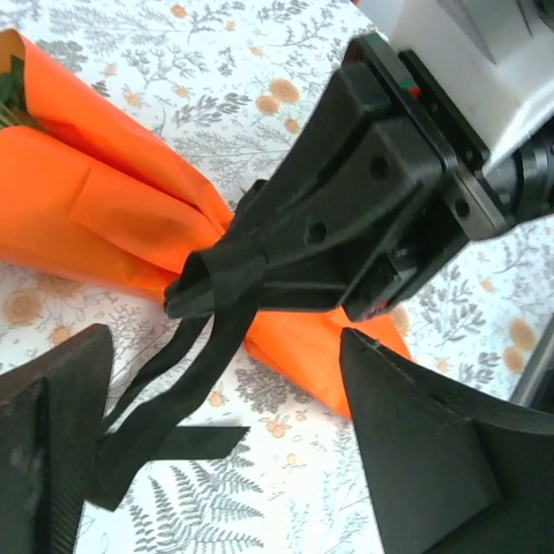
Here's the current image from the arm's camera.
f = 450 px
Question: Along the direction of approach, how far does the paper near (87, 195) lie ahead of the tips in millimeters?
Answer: 147

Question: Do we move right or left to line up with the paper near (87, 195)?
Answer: left

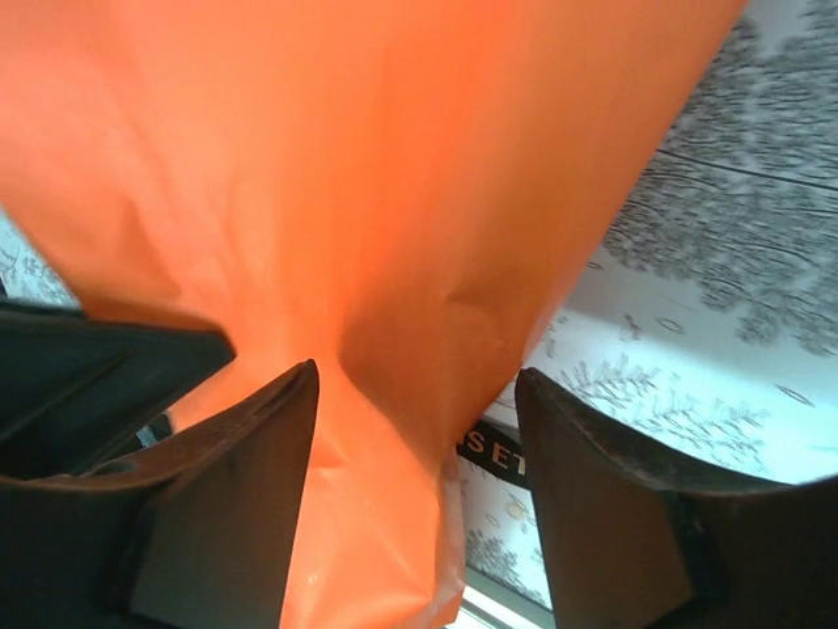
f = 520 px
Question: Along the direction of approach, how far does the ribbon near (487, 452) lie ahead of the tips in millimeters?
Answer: 12

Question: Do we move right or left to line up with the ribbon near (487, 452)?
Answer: right

